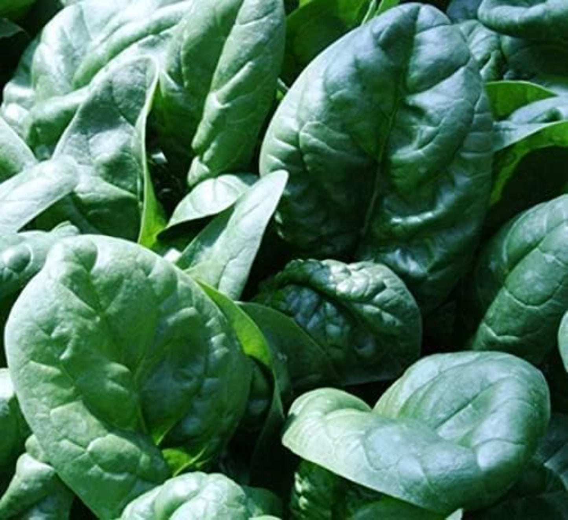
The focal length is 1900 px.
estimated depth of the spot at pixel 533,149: 715 mm
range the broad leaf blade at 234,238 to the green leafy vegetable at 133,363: 63 mm
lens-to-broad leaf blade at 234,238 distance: 665 mm
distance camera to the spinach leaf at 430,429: 606 mm
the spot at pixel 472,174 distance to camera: 683 mm
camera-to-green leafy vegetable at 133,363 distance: 631 mm
